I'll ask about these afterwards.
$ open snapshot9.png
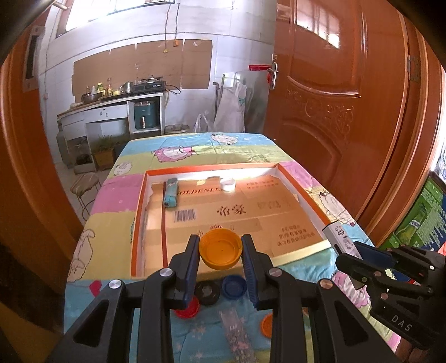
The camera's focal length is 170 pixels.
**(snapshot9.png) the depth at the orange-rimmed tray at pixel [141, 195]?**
26.3 cm

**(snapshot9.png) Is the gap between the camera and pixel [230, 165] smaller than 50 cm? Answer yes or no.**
yes

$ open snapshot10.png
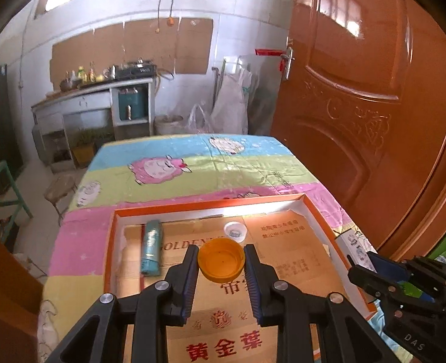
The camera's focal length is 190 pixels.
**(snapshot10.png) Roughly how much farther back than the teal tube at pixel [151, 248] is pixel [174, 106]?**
159.7 cm

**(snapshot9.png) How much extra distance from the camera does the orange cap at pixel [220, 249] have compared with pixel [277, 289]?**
4.4 cm

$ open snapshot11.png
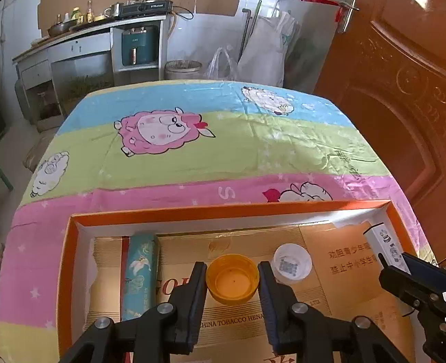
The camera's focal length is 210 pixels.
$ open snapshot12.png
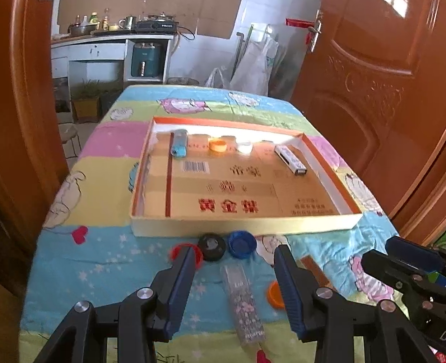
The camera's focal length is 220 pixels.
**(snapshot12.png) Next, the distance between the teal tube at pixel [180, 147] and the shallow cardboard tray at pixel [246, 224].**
16.3 cm

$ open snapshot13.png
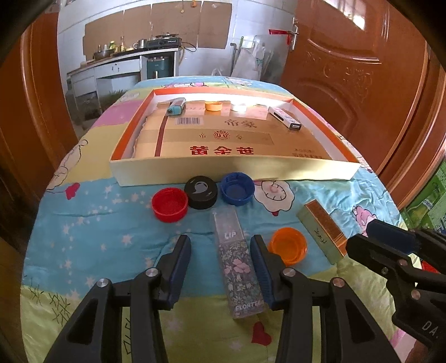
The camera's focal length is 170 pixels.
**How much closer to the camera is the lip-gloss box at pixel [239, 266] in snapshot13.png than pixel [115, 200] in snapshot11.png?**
7.5 cm

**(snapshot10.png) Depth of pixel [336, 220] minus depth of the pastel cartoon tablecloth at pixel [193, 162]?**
-9.5 cm

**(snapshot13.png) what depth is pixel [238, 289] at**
9.1 cm

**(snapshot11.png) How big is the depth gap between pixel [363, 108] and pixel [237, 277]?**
46.0 cm

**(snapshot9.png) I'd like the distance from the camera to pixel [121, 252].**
20.6 cm

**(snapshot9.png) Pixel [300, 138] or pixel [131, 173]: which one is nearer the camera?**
pixel [131, 173]

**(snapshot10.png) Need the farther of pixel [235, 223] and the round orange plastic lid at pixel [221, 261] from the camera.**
pixel [235, 223]

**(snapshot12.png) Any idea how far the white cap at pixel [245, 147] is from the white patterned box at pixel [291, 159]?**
8.2 cm

